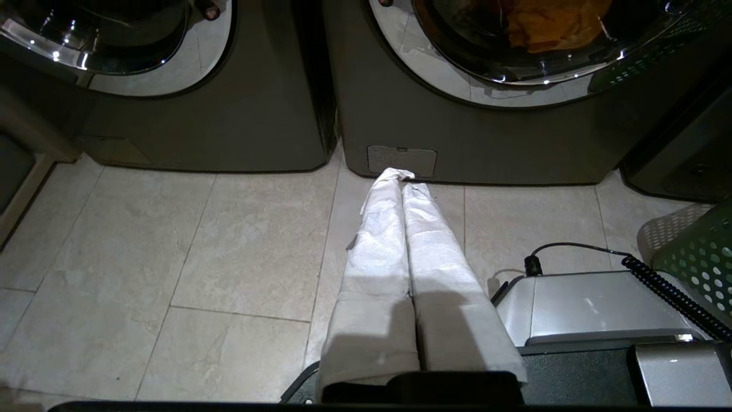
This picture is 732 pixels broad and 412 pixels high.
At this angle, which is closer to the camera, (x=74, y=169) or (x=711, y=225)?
(x=711, y=225)

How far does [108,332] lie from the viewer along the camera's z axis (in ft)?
3.300

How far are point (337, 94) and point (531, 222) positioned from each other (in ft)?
2.020

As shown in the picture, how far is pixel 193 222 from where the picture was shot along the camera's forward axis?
3.719 feet

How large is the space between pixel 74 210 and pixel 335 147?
87.7 centimetres

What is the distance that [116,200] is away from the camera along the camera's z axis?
1.217 m

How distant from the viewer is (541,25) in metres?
0.710

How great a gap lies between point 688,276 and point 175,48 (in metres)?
1.164

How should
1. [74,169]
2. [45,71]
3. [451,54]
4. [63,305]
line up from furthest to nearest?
[74,169] → [63,305] → [45,71] → [451,54]

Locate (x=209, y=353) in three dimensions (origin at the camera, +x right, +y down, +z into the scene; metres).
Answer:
(-0.388, 0.356, 0.940)

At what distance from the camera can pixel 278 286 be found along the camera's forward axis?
99.5 centimetres

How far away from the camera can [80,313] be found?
1.044m

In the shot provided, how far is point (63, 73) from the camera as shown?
0.842 m

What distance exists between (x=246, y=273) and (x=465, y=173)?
2.150 ft

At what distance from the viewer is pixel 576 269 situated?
0.937 meters

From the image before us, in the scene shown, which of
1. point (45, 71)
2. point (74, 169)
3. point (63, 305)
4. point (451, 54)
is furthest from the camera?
point (74, 169)

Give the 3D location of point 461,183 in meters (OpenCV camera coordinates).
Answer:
(0.281, -0.078, 1.090)

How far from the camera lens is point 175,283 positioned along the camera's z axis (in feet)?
3.427

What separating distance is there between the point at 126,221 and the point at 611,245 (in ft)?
4.587

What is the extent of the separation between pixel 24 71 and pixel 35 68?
0.069m

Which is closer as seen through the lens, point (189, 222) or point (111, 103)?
point (111, 103)

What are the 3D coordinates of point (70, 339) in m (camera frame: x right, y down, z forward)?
(-0.792, 0.348, 1.013)

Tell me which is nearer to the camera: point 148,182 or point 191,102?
point 191,102
